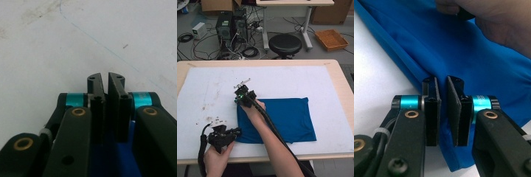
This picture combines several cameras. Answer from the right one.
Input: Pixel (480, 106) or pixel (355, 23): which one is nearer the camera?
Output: pixel (480, 106)
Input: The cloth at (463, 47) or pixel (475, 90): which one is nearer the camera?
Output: pixel (475, 90)
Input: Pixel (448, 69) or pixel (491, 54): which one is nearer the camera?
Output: pixel (448, 69)
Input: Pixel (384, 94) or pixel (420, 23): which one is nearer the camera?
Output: pixel (384, 94)
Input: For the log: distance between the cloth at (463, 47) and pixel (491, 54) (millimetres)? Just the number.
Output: 35
